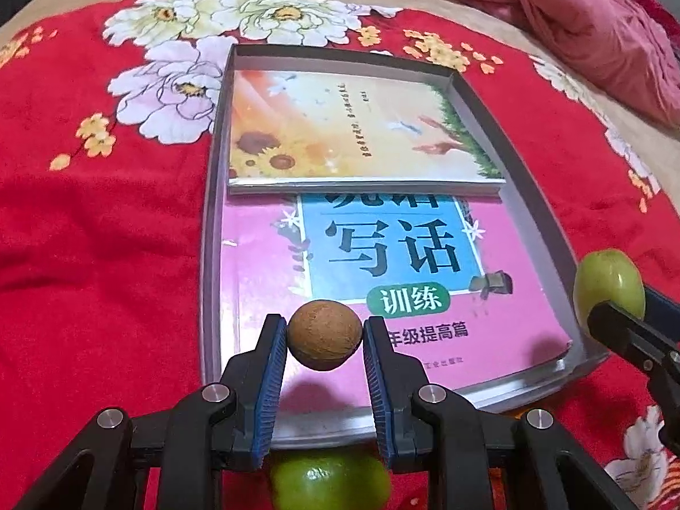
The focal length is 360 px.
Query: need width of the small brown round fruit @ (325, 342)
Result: 2.5 centimeters.
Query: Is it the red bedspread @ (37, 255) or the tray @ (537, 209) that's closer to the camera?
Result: The red bedspread.
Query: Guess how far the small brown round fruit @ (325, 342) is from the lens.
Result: 11.1 centimeters.
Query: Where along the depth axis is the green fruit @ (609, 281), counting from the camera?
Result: 12.4 centimeters.
